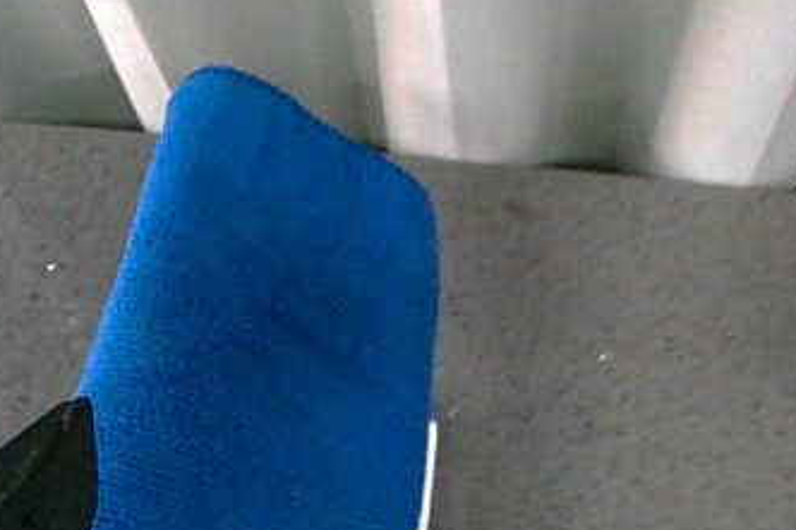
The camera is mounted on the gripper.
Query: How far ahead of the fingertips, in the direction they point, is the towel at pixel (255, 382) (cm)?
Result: 13.8 centimetres more.
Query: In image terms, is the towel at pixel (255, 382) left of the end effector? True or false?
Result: true
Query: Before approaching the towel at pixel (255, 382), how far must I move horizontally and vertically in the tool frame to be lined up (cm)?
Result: You'd move 4.6 centimetres to the left and 10.4 centimetres down.
